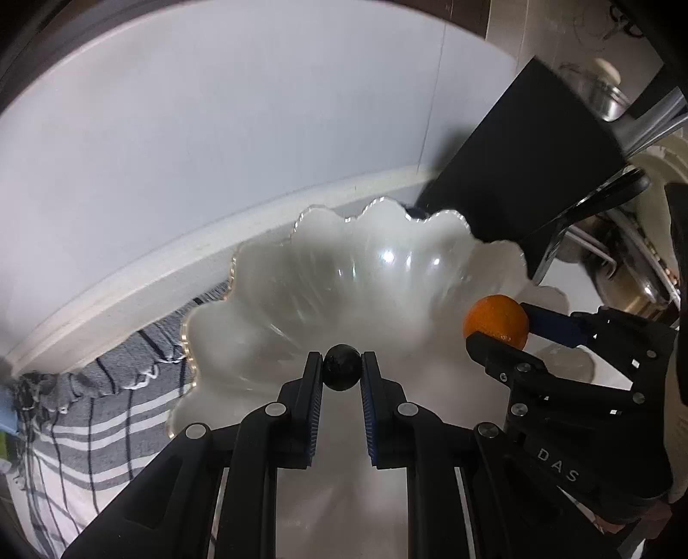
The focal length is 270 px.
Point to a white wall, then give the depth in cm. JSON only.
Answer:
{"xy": [215, 129], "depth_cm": 14.8}

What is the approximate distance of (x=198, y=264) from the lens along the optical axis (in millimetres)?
208

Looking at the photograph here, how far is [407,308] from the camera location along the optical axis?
224 mm

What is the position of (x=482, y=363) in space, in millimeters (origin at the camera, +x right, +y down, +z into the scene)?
(80, 40, 131)

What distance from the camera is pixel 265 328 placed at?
0.184 meters

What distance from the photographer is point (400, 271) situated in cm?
22.7

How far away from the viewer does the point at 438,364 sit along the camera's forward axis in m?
0.196

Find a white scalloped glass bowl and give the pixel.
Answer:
[267, 297]

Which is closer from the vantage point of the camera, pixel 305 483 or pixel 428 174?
pixel 305 483

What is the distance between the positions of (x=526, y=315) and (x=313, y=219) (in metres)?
0.168

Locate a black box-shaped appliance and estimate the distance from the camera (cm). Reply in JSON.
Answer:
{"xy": [520, 172], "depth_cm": 16.5}

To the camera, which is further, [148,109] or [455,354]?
[455,354]

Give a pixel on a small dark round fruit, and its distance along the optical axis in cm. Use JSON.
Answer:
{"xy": [342, 368], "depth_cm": 11.1}

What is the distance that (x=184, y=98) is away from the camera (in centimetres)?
11.5

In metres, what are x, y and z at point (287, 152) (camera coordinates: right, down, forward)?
(-0.045, -0.117, 0.197)

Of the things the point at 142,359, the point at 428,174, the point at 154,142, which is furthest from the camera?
the point at 428,174

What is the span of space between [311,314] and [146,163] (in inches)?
6.84

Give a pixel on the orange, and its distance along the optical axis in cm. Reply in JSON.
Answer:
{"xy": [495, 320], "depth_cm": 13.7}

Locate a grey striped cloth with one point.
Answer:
(86, 413)

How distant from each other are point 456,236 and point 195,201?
22.2 cm

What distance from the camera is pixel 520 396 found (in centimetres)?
8.5

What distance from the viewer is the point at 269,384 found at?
0.564ft

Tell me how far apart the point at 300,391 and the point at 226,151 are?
0.177m
